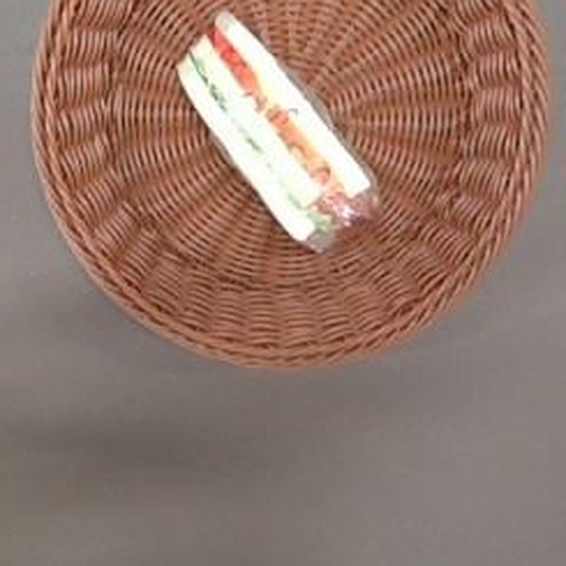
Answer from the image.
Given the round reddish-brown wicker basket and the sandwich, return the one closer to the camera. sandwich
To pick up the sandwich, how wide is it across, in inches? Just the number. 2.1
